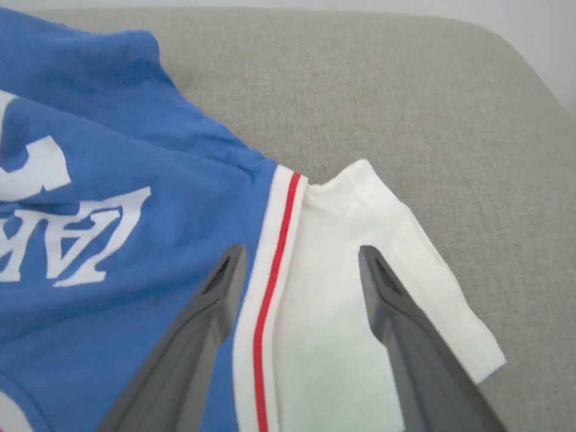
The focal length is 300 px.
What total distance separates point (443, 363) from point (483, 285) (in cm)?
14.2

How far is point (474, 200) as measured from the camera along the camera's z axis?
0.688ft

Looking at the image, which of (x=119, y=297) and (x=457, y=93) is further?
(x=457, y=93)

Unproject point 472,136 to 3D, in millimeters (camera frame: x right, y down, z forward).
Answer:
(161, -70, 252)

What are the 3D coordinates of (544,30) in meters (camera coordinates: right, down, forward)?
(0.429, -0.313, 0.473)

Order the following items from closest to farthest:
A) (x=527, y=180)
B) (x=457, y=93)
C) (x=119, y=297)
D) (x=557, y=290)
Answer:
(x=119, y=297)
(x=557, y=290)
(x=527, y=180)
(x=457, y=93)

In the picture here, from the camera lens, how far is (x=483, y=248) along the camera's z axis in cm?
18.8

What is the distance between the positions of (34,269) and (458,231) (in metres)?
0.25

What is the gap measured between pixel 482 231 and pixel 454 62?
0.717 ft

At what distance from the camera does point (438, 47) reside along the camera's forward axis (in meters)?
0.33

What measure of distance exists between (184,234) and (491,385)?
0.603 feet

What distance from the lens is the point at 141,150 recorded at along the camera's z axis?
0.17 meters

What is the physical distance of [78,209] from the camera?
0.533ft

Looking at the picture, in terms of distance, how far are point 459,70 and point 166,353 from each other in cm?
36.8

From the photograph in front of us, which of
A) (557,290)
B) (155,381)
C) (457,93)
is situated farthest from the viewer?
(457,93)

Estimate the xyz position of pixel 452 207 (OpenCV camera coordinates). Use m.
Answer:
(0.117, -0.006, 0.205)

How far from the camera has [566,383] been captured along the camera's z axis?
0.485 ft

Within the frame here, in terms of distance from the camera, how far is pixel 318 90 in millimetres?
278

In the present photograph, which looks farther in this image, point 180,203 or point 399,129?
point 399,129

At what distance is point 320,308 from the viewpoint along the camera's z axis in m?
0.15

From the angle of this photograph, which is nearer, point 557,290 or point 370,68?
point 557,290

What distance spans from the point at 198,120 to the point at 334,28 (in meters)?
0.24

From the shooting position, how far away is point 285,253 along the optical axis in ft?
0.52
